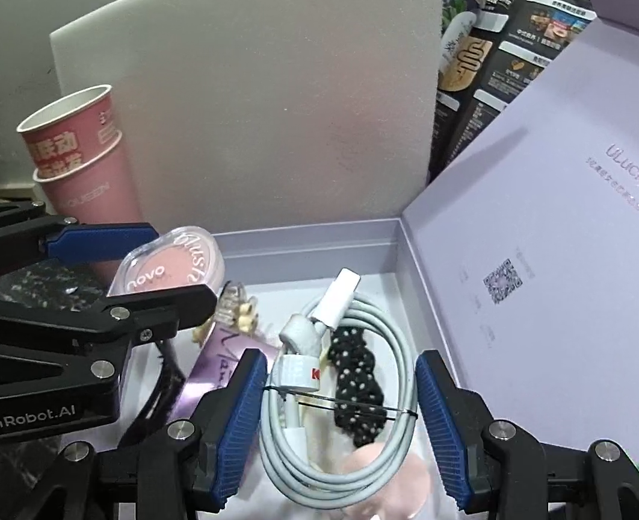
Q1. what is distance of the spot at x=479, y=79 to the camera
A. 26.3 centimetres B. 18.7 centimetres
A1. A

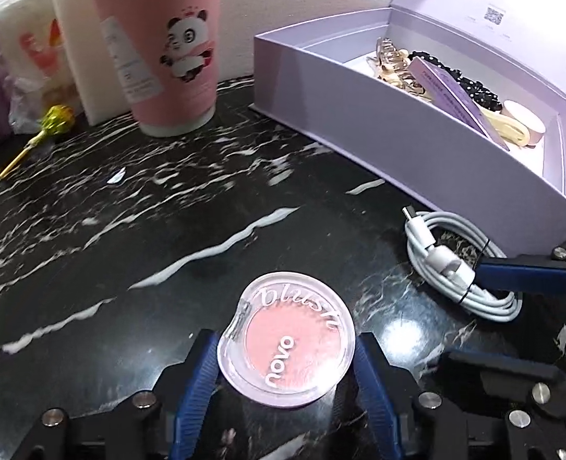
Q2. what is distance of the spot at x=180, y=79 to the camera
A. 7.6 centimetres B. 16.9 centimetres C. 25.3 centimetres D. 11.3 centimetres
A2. B

